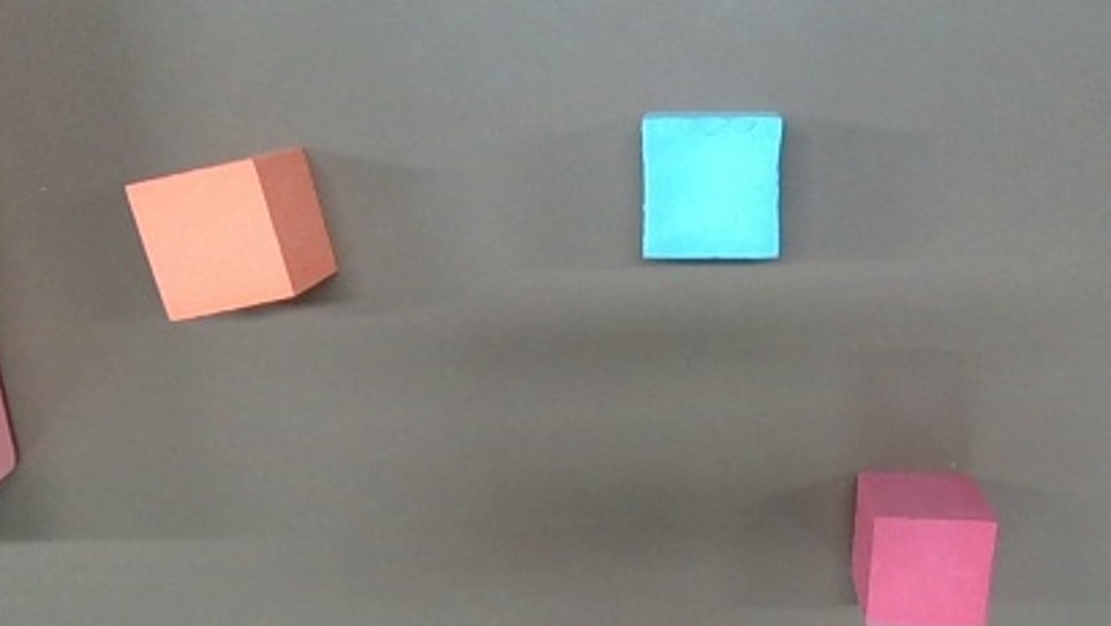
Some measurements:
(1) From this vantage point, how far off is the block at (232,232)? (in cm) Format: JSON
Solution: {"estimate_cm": 45.7}
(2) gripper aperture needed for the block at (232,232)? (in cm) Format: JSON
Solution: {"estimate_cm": 7.9}
